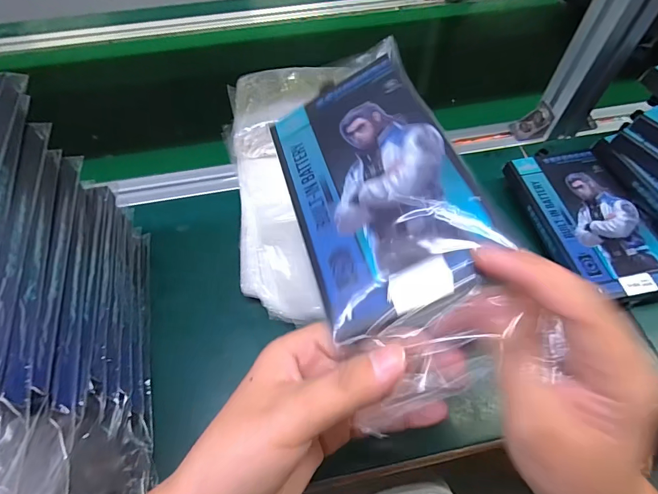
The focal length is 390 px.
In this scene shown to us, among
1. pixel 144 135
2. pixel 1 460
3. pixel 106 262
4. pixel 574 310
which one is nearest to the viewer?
pixel 574 310

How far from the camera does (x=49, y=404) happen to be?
0.673 ft

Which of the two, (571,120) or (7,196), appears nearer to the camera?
(7,196)

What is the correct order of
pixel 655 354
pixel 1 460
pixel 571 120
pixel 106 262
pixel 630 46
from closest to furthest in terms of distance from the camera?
1. pixel 1 460
2. pixel 106 262
3. pixel 655 354
4. pixel 630 46
5. pixel 571 120

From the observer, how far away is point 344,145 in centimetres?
23.8

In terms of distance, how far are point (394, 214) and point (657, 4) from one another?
0.356 meters

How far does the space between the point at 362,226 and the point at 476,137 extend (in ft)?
1.128

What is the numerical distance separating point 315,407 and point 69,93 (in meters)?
0.477

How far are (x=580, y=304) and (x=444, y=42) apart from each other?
71.0 centimetres

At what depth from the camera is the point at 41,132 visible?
0.255 m

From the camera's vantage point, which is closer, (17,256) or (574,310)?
(574,310)

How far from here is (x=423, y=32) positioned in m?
0.745

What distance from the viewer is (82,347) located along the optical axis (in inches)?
9.59

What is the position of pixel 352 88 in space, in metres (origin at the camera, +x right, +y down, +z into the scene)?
(0.015, -0.104, 0.255)

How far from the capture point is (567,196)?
0.382 m

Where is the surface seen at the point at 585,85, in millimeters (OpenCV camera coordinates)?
(273, -173, 412)

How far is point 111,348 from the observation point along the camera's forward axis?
27.4 cm

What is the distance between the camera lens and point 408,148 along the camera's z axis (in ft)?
0.709

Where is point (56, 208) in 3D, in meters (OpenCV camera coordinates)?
(-0.178, -0.025, 0.252)

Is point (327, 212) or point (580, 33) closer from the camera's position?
point (327, 212)

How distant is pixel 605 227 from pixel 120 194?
0.444 meters

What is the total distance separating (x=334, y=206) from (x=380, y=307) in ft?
0.218

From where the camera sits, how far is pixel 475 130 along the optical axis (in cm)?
49.4
